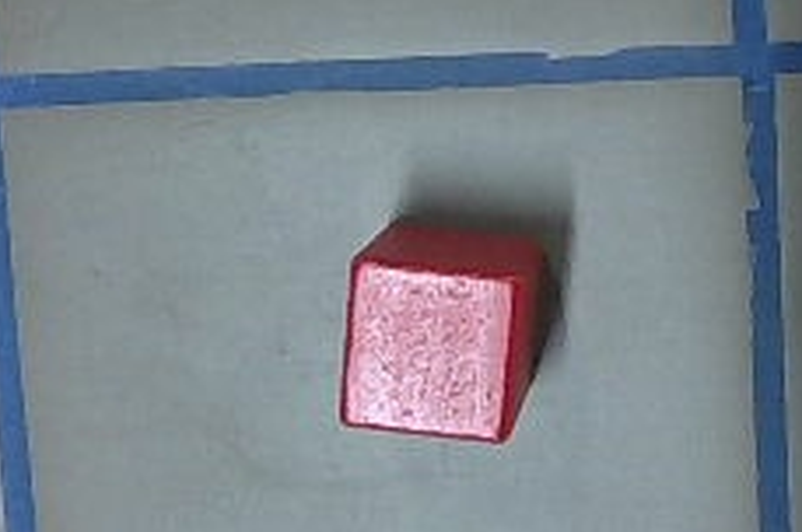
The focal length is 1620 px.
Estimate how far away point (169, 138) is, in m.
0.505
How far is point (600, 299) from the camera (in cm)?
50.6
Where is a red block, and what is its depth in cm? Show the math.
Position in the image: (443, 302)
Edges: (431, 435), (455, 233)
Span in the image = sqrt((455 - 431)**2 + (435 - 233)**2) = 203 px
Real span ~ 6.0 cm
Depth = focal length * real span / span in the image = 1620 * 6.0 / 203 = 47.9 cm
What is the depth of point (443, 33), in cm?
49.7
